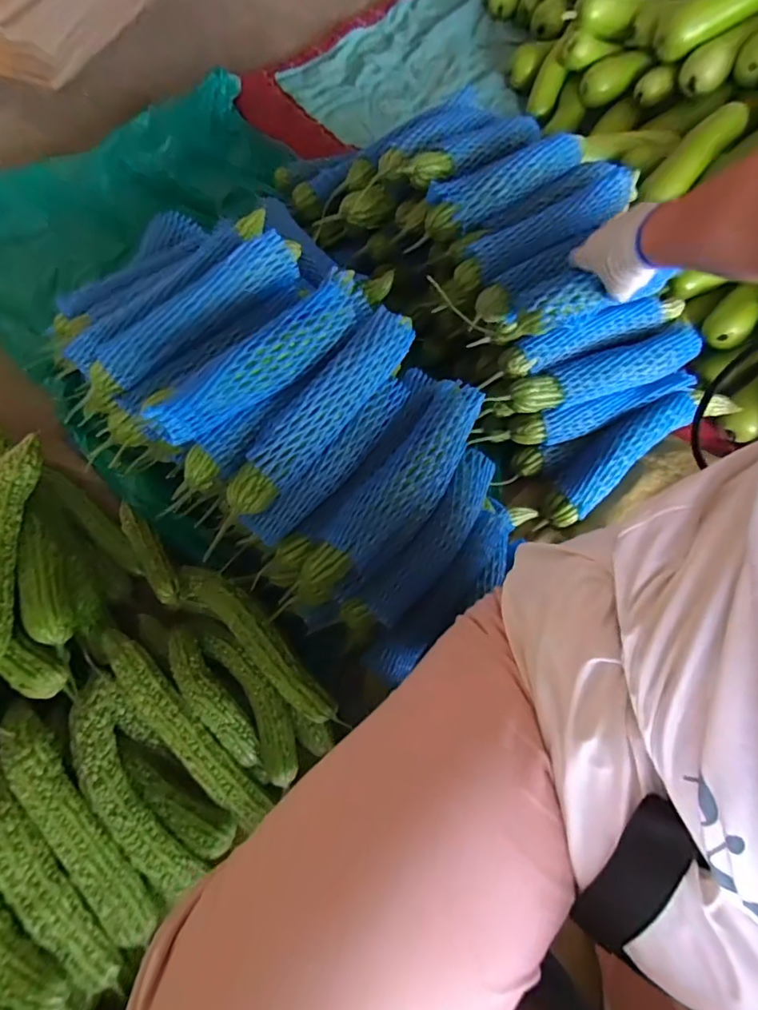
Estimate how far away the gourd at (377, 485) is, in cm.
55.4
